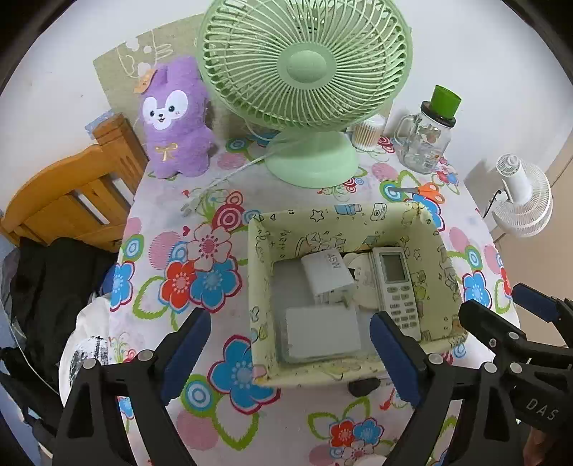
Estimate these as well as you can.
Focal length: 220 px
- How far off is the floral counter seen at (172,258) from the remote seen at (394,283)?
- 300 millimetres
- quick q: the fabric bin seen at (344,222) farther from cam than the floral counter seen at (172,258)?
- no
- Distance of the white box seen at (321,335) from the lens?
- 206 millimetres
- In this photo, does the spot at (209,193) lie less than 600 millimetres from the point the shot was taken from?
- yes
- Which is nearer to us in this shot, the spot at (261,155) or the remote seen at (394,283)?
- the remote seen at (394,283)
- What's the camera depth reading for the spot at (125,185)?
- 447 millimetres
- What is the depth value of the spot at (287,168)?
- 350 millimetres
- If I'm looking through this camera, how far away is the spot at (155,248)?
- 296 millimetres
